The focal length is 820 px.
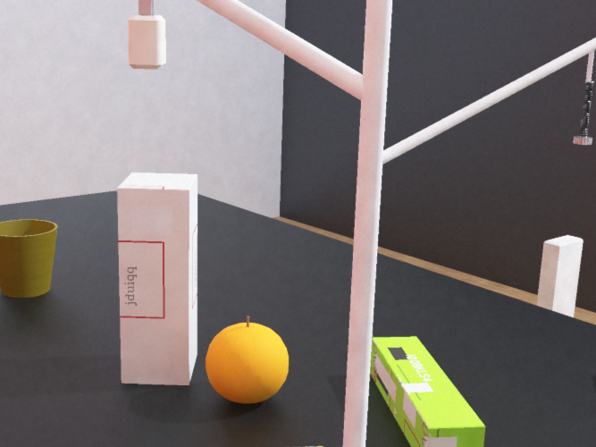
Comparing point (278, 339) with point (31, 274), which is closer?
point (278, 339)

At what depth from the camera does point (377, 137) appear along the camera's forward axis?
368mm

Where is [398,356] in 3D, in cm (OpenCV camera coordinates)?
(9.6, 12.8, 78.9)

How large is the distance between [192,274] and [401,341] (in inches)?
8.70

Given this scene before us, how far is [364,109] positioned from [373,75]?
0.016 meters

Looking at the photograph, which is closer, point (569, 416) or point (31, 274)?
point (569, 416)

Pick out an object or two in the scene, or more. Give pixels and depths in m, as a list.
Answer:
- cup [23,256]: 0.997 m
- bolt [583,137]: 0.447 m
- box [157,277]: 0.768 m

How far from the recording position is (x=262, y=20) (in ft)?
1.260

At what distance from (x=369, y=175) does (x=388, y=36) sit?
0.204ft

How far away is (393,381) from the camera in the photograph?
75.4 centimetres

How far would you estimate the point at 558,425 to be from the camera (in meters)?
0.750

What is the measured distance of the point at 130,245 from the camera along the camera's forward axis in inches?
29.91

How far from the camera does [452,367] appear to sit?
86.4cm

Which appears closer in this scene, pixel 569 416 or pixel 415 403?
pixel 415 403

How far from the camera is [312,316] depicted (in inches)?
39.10

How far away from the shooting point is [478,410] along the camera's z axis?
0.772 m

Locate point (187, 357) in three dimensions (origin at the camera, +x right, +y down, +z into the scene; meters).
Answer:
(-0.108, 0.130, 0.788)

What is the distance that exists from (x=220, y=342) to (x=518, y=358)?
34.7cm
